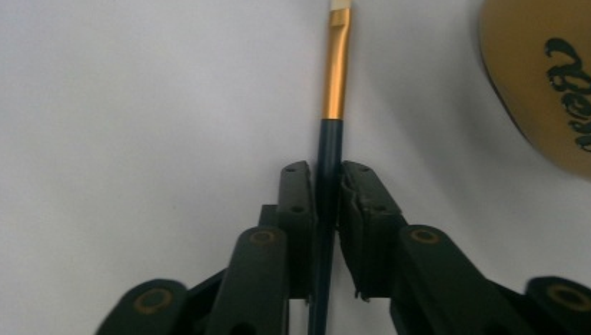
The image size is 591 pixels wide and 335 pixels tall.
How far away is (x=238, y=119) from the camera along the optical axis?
10.9cm

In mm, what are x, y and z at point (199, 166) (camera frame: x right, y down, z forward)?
(-34, 0, 110)

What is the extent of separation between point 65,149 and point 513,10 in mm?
150

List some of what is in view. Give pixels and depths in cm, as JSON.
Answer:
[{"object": "gold ferrule", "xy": [335, 73], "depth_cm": 10.2}]

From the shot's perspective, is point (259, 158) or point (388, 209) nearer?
point (388, 209)

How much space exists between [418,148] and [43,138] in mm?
133

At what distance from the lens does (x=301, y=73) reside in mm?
107

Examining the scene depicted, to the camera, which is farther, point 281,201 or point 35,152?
point 35,152

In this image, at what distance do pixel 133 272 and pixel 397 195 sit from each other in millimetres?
99

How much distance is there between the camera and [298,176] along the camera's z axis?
0.276ft

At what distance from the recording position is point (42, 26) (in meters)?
0.11

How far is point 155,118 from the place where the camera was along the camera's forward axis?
0.359 ft

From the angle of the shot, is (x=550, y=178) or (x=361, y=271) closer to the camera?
(x=361, y=271)

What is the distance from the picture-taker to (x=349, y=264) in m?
0.08

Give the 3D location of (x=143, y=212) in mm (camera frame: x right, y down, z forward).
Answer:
(-55, 16, 112)

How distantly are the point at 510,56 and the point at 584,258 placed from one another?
0.257 feet

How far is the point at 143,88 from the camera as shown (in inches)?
4.28

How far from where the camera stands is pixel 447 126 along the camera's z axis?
4.19 inches
